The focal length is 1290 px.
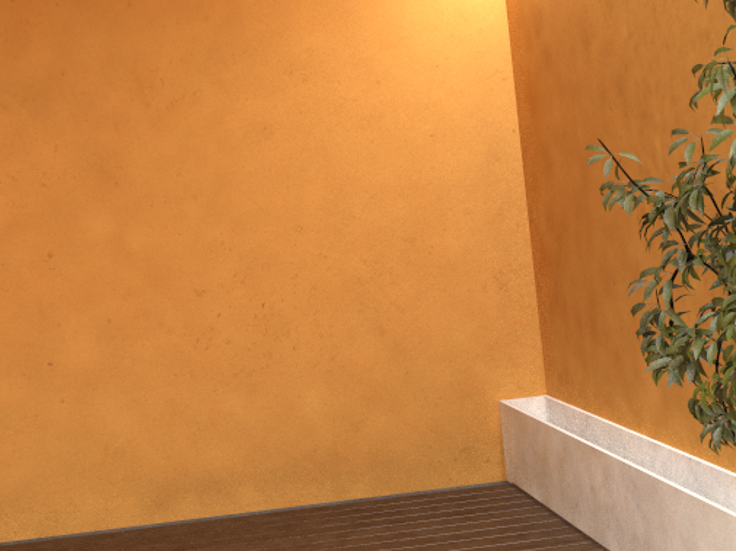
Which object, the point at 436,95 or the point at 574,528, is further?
the point at 436,95

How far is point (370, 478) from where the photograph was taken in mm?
6540

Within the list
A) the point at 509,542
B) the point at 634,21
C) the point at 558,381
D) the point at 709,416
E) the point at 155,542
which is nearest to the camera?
the point at 709,416

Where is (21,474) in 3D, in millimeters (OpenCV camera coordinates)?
(-1675, 957, 6261)

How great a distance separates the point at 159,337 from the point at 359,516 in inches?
50.9

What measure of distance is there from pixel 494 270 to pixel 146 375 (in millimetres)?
1820

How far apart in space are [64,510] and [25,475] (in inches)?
10.0

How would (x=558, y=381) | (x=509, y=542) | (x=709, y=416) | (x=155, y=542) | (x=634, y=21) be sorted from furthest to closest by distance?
1. (x=558, y=381)
2. (x=155, y=542)
3. (x=509, y=542)
4. (x=634, y=21)
5. (x=709, y=416)

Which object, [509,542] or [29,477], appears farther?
[29,477]

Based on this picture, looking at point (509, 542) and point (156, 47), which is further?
point (156, 47)

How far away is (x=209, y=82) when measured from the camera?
20.8ft

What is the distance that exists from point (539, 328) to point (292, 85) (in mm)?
1759

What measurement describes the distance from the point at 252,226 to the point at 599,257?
68.9 inches

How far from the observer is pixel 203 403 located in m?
6.39

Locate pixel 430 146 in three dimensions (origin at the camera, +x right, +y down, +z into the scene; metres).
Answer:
(0.32, -0.65, 6.54)

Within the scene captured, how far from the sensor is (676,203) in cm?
369

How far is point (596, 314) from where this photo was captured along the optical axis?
5.77m

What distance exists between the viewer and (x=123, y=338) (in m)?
6.32

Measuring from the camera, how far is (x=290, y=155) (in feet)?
21.1

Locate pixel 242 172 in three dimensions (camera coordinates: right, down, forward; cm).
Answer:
(-62, -51, 639)

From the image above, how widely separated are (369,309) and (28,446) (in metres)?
1.79

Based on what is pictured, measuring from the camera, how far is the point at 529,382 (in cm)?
666

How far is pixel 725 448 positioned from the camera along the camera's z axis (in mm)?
4614
